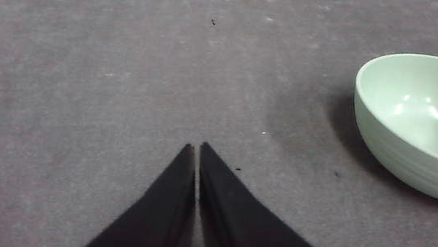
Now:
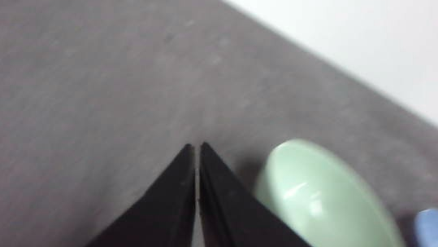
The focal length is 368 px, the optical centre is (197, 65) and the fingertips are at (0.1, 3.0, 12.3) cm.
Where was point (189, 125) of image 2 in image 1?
[265, 90]
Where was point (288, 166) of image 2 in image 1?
[383, 84]
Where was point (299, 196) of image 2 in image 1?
[411, 108]
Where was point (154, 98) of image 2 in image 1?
[220, 80]
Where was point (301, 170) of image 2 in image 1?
[400, 82]
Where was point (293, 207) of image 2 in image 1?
[409, 121]
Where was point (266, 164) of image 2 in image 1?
[354, 92]
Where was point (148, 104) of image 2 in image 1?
[216, 88]
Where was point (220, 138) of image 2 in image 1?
[302, 88]
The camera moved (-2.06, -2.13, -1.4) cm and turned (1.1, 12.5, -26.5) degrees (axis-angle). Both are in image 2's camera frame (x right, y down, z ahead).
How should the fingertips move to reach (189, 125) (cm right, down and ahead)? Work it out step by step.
In image 1: (265, 90)
Lens distortion: small
Corrected for the turn = (265, 90) rotated by (-1.1, -12.5, 26.5) degrees = (167, 106)
Parallax in x = 167 - 189 = -22 px
Pixels from centre = 167 - 197 = -30 px
Depth = (focal length · move right - pixels from centre · move ahead) / parallax = (368 · (-2.06) - (-30) · (-1.4)) / (-22) = (-758.08 - 42) / (-22) = -800.08 / (-22) = 36.4 cm
Right of the camera = (x - centre x) · depth / focal length = (189 - 197) · 36.4 / 368 = -0.8 cm
Down from the camera = (y - centre y) · depth / focal length = (125 - 65) · 36.4 / 368 = 5.9 cm
Offset = (right, down, depth) - fingertips = (-0.8, 5.9, 36.4) - (0.1, 3.0, 12.3) = (-0.9, 2.9, 24.1) cm
Would closing now pinch that exact spot? no
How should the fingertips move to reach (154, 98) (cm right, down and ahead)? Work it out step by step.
In image 1: (220, 80)
Lens distortion: small
Corrected for the turn = (220, 80) rotated by (-1.1, -12.5, 26.5) degrees = (131, 77)
Parallax in x = 131 - 154 = -23 px
Pixels from centre = 131 - 197 = -66 px
Depth = (focal length · move right - pixels from centre · move ahead) / parallax = (368 · (-2.06) - (-66) · (-1.4)) / (-23) = (-758.08 - 92.4) / (-23) = -850.48 / (-23) = 37.0 cm
Right of the camera = (x - centre x) · depth / focal length = (154 - 197) · 37.0 / 368 = -4.3 cm
Down from the camera = (y - centre y) · depth / focal length = (98 - 65) · 37.0 / 368 = 3.3 cm
Offset = (right, down, depth) - fingertips = (-4.3, 3.3, 37.0) - (0.1, 3.0, 12.3) = (-4.4, 0.3, 24.7) cm
Would closing now pinch that exact spot? no
